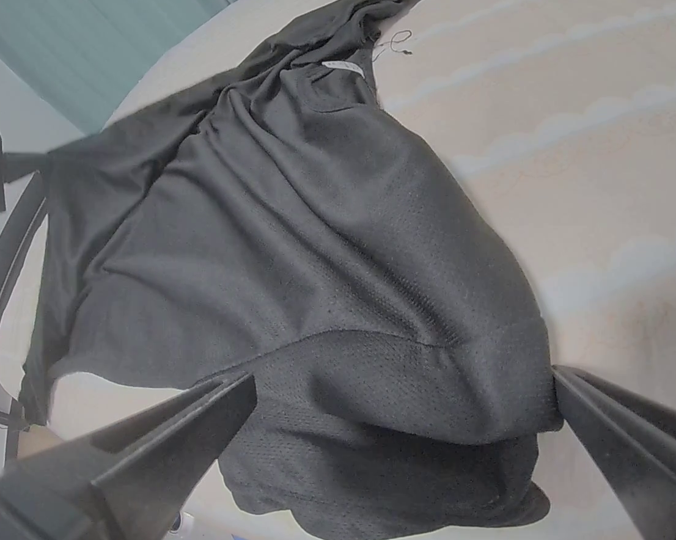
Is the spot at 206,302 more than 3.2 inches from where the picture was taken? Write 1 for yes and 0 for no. 1
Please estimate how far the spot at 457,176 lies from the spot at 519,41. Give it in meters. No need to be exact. 0.12 meters.
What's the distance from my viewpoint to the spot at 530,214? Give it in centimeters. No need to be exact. 11 centimeters.
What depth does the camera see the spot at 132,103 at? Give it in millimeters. 873 millimeters.
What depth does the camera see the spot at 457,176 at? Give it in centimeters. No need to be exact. 14 centimeters.
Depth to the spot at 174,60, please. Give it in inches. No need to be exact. 34 inches.
